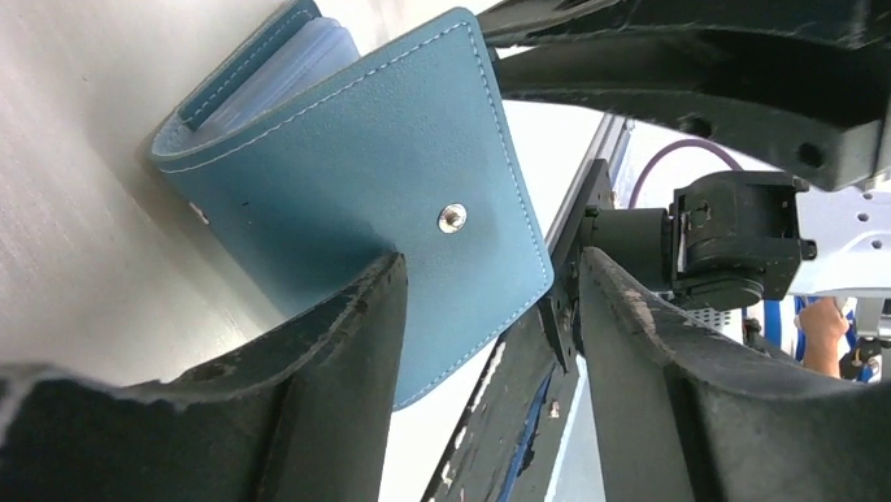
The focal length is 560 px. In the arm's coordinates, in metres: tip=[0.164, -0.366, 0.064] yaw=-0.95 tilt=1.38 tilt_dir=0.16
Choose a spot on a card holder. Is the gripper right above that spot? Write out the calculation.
Card holder: at (369, 169)
Spot straight below the gripper: (441, 263)
Error right in the picture ≈ -0.030 m
Error up in the picture ≈ 0.020 m
Picture right, in the arm's axes = (cos(yaw), sin(yaw)) = (cos(-0.95), sin(-0.95)) = (0.582, -0.813)
Picture up, in the arm's axes = (-sin(yaw), cos(yaw)) = (0.813, 0.582)
Move = error right · picture right + error up · picture up = -0.030 · (0.582, -0.813) + 0.020 · (0.813, 0.582) = (-0.001, 0.036) m
Target = tip + move = (0.164, -0.366) + (-0.001, 0.036) = (0.163, -0.330) m
Distance to move = √((-0.001)² + 0.036²) = 0.036 m
Lined up (within 0.02 m)? 0.036 ≥ 0.02, so no
